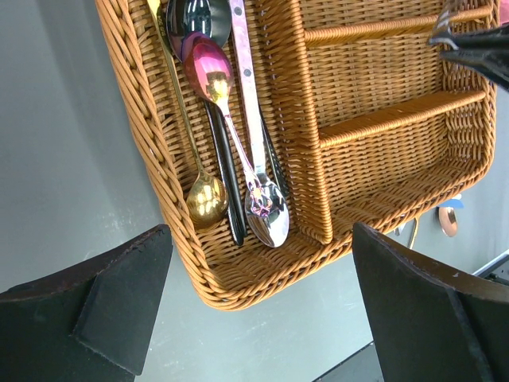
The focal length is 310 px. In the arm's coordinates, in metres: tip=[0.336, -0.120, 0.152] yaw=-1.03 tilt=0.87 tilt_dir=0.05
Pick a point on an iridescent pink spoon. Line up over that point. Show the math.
Iridescent pink spoon: at (207, 68)
Spot straight below the gripper: (191, 199)
Offset right in the image ≈ 0.008 m
Offset up in the image ≈ 0.098 m
Image right, in the arm's axes = (cos(yaw), sin(yaw)) = (cos(-1.03), sin(-1.03)) = (0.515, -0.857)
Image up, in the arm's axes = (-sin(yaw), cos(yaw)) = (0.857, 0.515)
Move = offset right * image right + offset up * image up = 0.008 * (0.515, -0.857) + 0.098 * (0.857, 0.515) = (0.088, 0.044) m
Goal = tip + move = (0.336, -0.120) + (0.088, 0.044) = (0.424, -0.076) m
Distance to move = sqrt(0.088^2 + 0.044^2) = 0.098 m
Lined up to begin with (within 0.02 m)? 0.098 >= 0.02, so no
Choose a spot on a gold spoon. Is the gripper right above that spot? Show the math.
Gold spoon: at (207, 198)
Spot straight below the gripper: (191, 199)
Offset right in the image ≈ 0.014 m
Offset up in the image ≈ 0.000 m
Image right, in the arm's axes = (cos(yaw), sin(yaw)) = (cos(-1.03), sin(-1.03)) = (0.515, -0.857)
Image up, in the arm's axes = (-sin(yaw), cos(yaw)) = (0.857, 0.515)
Move = offset right * image right + offset up * image up = 0.014 * (0.515, -0.857) + 0.000 * (0.857, 0.515) = (0.007, -0.012) m
Goal = tip + move = (0.336, -0.120) + (0.007, -0.012) = (0.343, -0.132) m
Distance to move = sqrt(0.007^2 + (-0.012)^2) = 0.014 m
Lined up (within 0.02 m)? 0.014 < 0.02, so yes
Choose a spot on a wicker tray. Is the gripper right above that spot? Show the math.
Wicker tray: at (382, 127)
Spot straight below the gripper: (191, 199)
Offset right in the image ≈ 0.166 m
Offset up in the image ≈ 0.059 m
Image right, in the arm's axes = (cos(yaw), sin(yaw)) = (cos(-1.03), sin(-1.03)) = (0.515, -0.857)
Image up, in the arm's axes = (-sin(yaw), cos(yaw)) = (0.857, 0.515)
Move = offset right * image right + offset up * image up = 0.166 * (0.515, -0.857) + 0.059 * (0.857, 0.515) = (0.136, -0.112) m
Goal = tip + move = (0.336, -0.120) + (0.136, -0.112) = (0.472, -0.232) m
Distance to move = sqrt(0.136^2 + (-0.112)^2) = 0.176 m
Lined up (within 0.02 m)? 0.176 >= 0.02, so no
